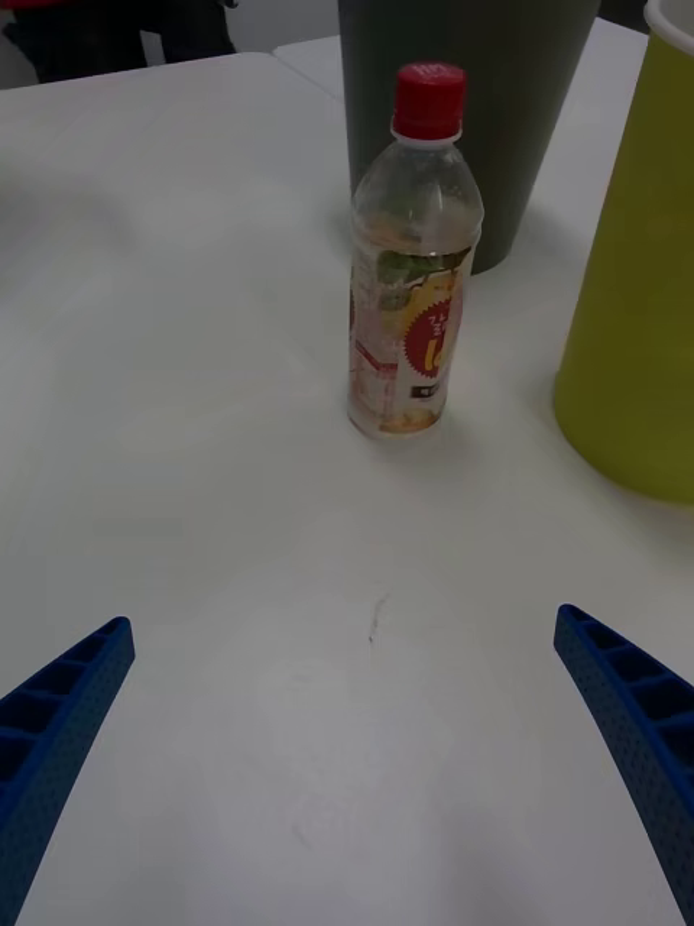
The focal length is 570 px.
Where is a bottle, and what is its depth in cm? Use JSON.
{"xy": [412, 261], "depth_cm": 28.1}
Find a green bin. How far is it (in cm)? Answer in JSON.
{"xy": [635, 290], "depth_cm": 29.2}
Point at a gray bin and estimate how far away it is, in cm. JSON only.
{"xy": [506, 123], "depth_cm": 40.5}
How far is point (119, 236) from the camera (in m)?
0.539
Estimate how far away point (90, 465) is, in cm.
36.2
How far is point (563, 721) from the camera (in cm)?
27.5
